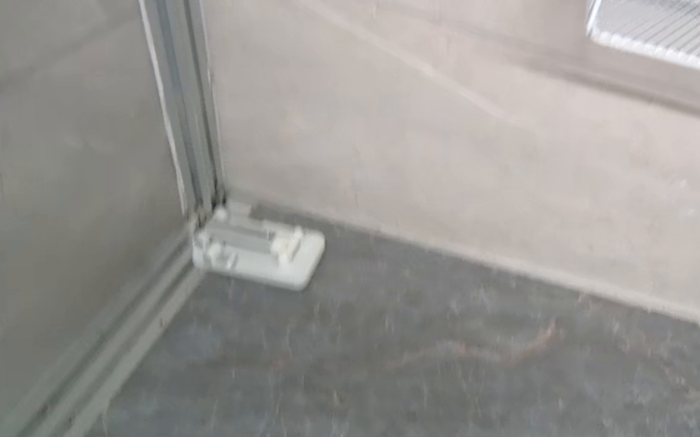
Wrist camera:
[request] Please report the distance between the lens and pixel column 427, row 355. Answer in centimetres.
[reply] The depth is 47.7 centimetres.
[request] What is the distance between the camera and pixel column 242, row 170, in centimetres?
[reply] Looks like 64.9 centimetres.
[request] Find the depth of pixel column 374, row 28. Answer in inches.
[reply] The depth is 19.8 inches.
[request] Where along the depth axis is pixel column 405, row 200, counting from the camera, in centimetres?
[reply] That's 59.2 centimetres.
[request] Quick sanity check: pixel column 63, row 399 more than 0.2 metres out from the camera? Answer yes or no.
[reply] Yes
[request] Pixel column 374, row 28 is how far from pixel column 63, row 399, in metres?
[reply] Looks like 0.379 metres.
